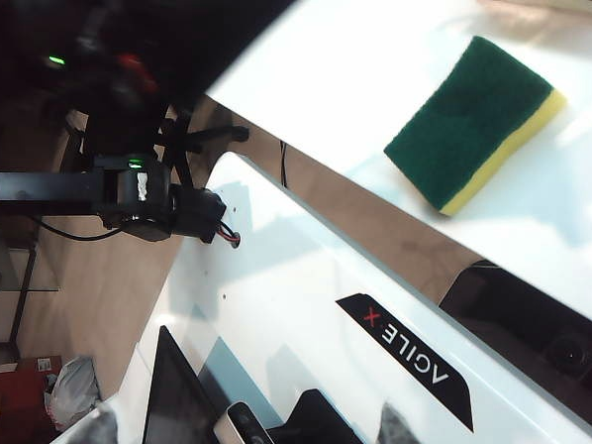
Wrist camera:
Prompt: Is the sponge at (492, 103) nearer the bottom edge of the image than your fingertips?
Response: No.

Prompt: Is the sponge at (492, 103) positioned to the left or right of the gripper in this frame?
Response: Looks like right.

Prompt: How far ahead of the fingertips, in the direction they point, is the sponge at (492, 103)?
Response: Roughly 23.8 centimeters.

